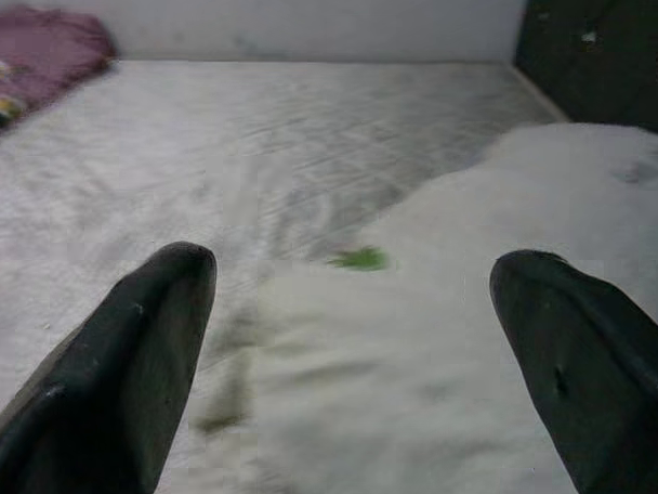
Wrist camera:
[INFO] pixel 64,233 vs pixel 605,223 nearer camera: pixel 605,223
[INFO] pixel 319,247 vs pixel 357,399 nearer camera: pixel 357,399
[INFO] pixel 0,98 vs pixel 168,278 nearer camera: pixel 168,278
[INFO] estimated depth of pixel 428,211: 39.5cm
